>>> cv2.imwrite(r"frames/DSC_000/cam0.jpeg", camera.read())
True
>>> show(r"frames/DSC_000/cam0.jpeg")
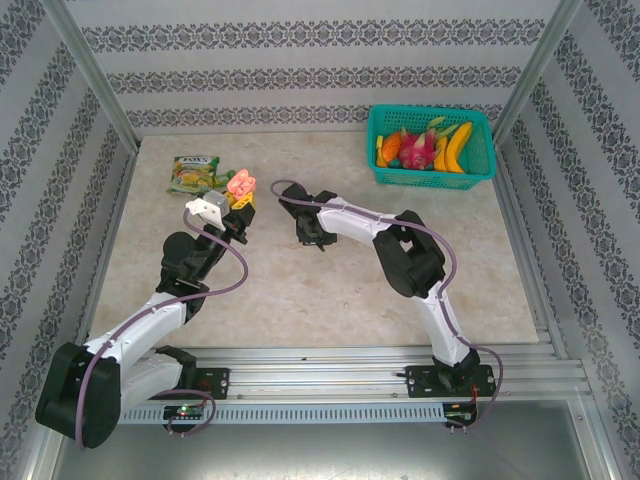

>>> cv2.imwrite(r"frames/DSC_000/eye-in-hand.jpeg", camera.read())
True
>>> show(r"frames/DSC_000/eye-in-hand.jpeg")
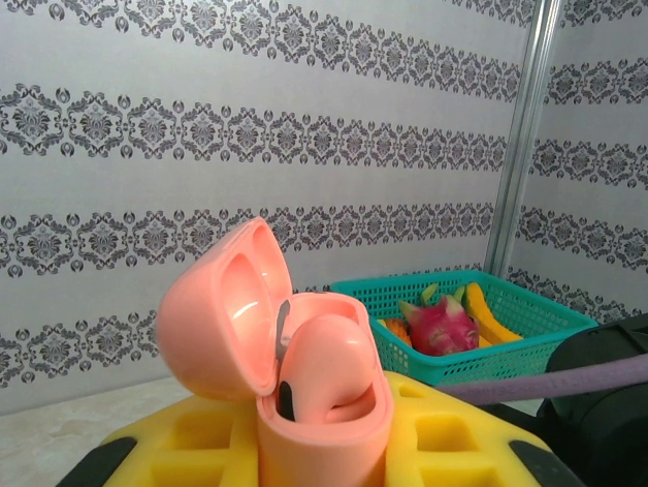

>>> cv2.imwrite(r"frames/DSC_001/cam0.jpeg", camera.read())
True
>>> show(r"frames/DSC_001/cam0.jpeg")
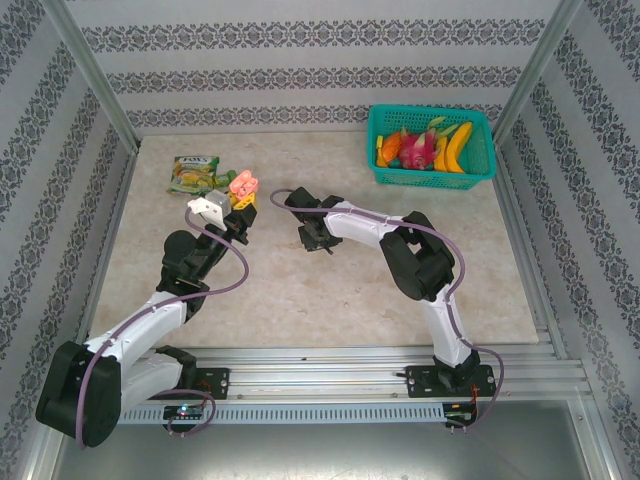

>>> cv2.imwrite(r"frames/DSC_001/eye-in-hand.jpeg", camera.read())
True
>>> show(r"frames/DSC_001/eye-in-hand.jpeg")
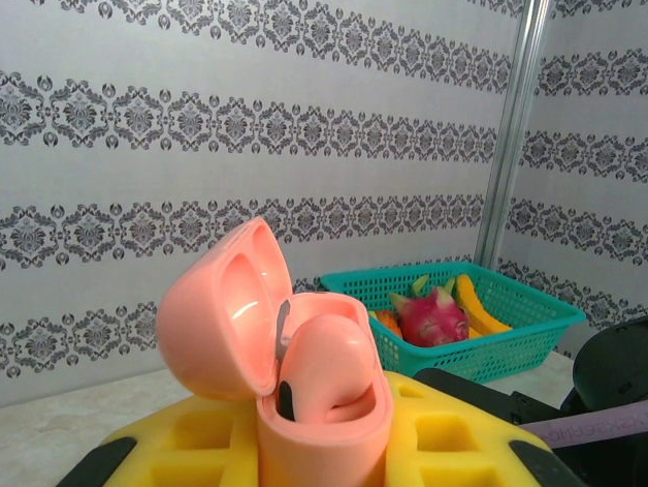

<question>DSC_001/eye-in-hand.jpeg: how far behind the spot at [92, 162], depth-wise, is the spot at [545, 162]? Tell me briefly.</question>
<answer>The spot at [545, 162] sits deeper in the scene than the spot at [92, 162], by 33.4 centimetres.</answer>
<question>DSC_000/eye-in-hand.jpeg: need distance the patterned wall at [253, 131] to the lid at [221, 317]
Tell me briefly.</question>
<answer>The 3D distance between the patterned wall at [253, 131] and the lid at [221, 317] comes to 52.8 centimetres.</answer>
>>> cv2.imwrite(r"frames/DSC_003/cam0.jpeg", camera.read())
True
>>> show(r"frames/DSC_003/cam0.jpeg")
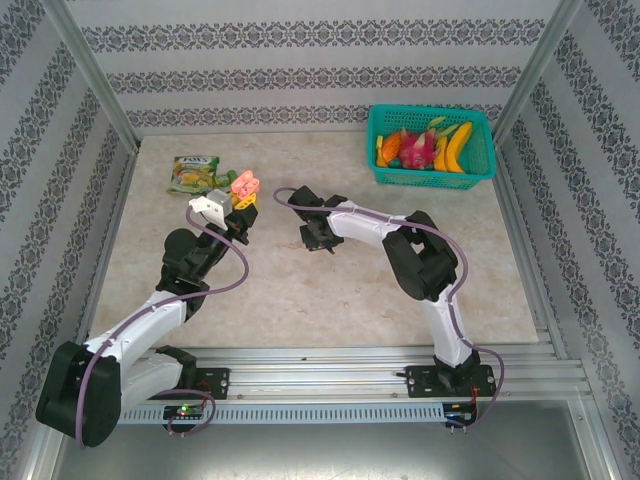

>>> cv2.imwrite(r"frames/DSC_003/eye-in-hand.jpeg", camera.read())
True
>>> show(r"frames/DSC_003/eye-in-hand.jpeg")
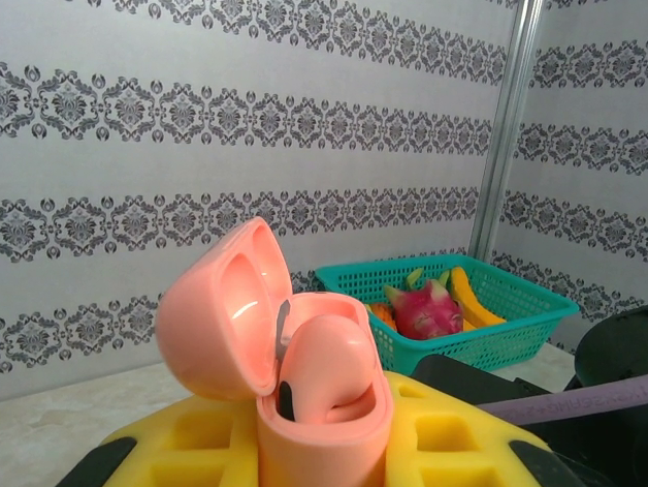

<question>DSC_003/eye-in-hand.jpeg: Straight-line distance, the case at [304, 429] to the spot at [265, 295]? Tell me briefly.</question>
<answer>The distance separating the case at [304, 429] and the spot at [265, 295] is roughly 3.1 centimetres.</answer>
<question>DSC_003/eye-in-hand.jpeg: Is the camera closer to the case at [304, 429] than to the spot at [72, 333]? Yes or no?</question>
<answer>Yes.</answer>
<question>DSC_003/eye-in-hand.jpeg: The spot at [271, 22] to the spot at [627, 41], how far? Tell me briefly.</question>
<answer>The estimated distance from the spot at [627, 41] to the spot at [271, 22] is 57.5 centimetres.</answer>
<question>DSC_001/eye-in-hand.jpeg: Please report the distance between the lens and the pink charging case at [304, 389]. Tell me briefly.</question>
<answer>The z-distance from the camera to the pink charging case at [304, 389] is 6.1 centimetres.</answer>
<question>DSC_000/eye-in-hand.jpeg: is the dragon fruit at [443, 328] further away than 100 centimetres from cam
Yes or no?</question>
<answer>No.</answer>
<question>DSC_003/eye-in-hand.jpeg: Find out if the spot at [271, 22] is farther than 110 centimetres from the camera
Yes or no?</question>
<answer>No.</answer>
